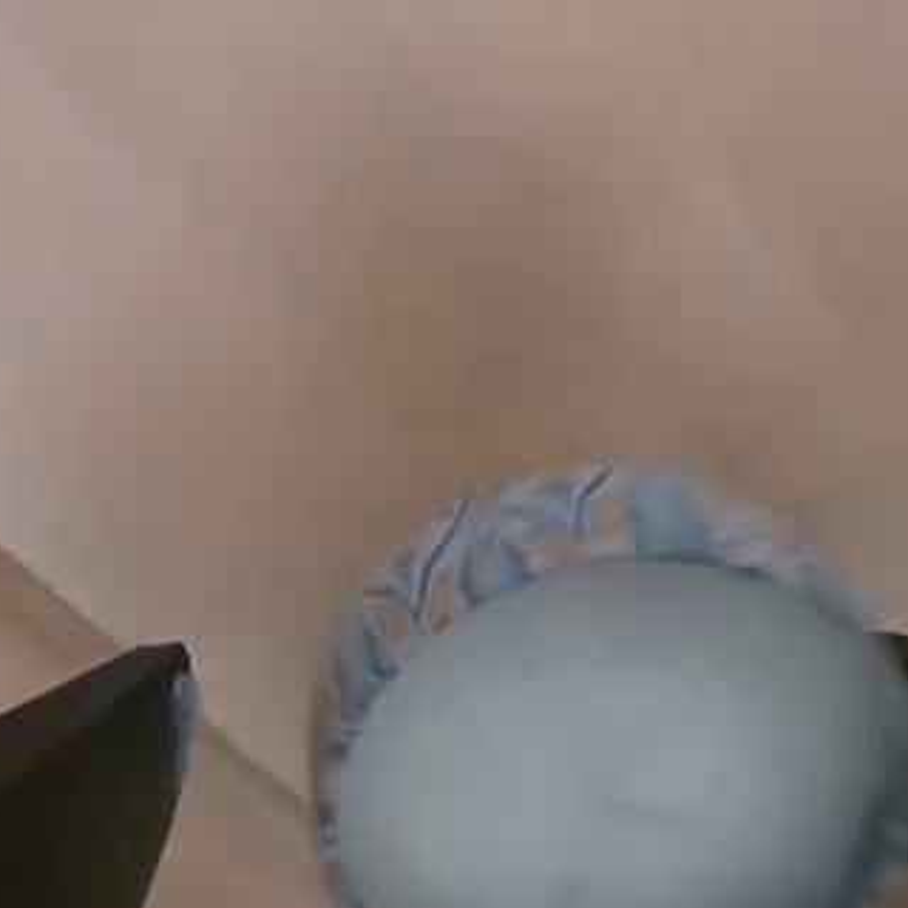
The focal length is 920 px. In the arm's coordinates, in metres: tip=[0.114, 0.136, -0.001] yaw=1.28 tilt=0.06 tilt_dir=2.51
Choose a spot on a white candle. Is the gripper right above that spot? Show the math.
White candle: at (611, 753)
Where the gripper would land: (534, 666)
Offset right in the image: about 0.004 m
Offset up in the image: about 0.003 m
Image right, in the arm's axes = (cos(yaw), sin(yaw)) = (cos(1.28), sin(1.28)) = (0.287, 0.958)
Image up, in the arm's axes = (-sin(yaw), cos(yaw)) = (-0.958, 0.287)
Move = offset right * image right + offset up * image up = 0.004 * (0.287, 0.958) + 0.003 * (-0.958, 0.287) = (-0.002, 0.005) m
Target = tip + move = (0.114, 0.136) + (-0.002, 0.005) = (0.112, 0.141) m
Length of the move = sqrt((-0.002)^2 + 0.005^2) = 0.005 m
Lined up (within 0.02 m)? 0.005 < 0.02, so yes
